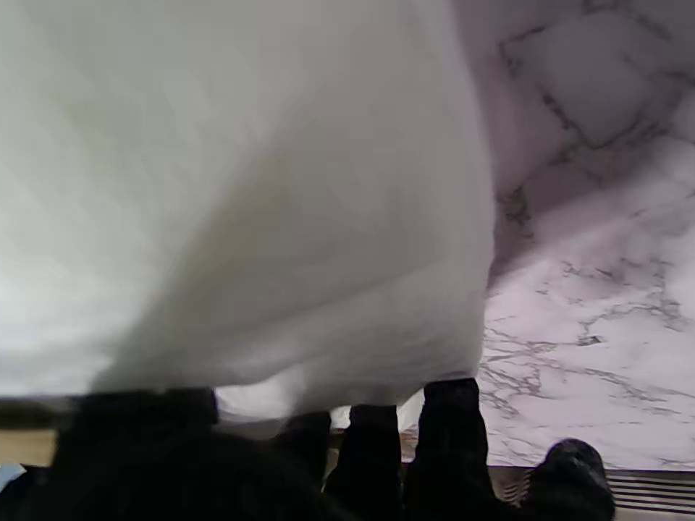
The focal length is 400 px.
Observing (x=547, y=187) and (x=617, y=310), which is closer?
(x=547, y=187)

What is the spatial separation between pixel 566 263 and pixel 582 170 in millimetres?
49

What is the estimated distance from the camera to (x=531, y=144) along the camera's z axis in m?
0.124

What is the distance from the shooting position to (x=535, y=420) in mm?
320

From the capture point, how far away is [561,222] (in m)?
0.145

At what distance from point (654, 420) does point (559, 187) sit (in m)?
0.248

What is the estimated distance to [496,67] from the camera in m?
0.107

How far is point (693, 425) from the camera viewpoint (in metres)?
0.264

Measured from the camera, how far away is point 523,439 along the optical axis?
36.7 centimetres

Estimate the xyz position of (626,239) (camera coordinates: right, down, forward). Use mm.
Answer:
(105, -8, 144)

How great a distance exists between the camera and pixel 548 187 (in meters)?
0.135

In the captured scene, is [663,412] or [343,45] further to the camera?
[663,412]

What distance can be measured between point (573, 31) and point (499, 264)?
0.095 meters

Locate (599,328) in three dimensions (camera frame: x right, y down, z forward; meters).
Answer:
(0.129, 0.035, 0.195)

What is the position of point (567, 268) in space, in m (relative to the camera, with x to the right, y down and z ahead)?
(0.094, 0.003, 0.164)

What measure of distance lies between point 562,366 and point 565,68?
19.0cm

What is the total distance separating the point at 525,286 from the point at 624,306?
46 mm

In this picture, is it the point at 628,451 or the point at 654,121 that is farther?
the point at 628,451

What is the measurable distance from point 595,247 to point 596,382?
13.6cm

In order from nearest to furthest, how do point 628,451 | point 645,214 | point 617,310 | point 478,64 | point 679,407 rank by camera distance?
point 478,64, point 645,214, point 617,310, point 679,407, point 628,451

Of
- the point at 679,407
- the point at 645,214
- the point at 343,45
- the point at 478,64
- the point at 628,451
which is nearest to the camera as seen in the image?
the point at 343,45

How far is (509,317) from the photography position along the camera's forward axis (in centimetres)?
20.4

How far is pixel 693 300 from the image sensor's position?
163 millimetres
